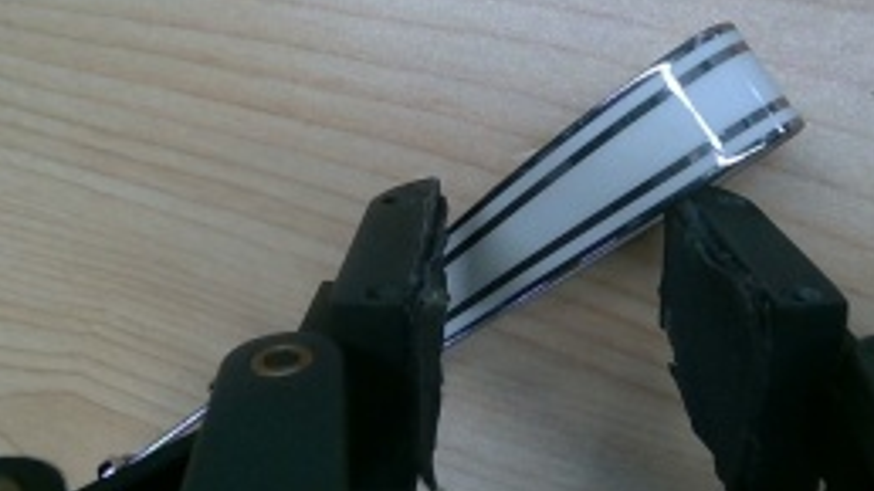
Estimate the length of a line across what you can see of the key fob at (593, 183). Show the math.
Physical size ≈ 1.9 cm
Edges: (562, 134), (625, 234)
Size in the image = √((625 - 562)² + (234 - 134)²) = 118 px
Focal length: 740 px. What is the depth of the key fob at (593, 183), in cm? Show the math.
Depth = focal length · physical size / size in the image = 740 · 1.9 / 118 = 11.9 cm
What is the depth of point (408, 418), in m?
0.073
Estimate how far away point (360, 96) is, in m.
0.132
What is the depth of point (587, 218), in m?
0.113
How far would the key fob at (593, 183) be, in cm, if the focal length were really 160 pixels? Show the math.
Depth = focal length · physical size / size in the image = 160 · 1.9 / 118 = 2.6 cm
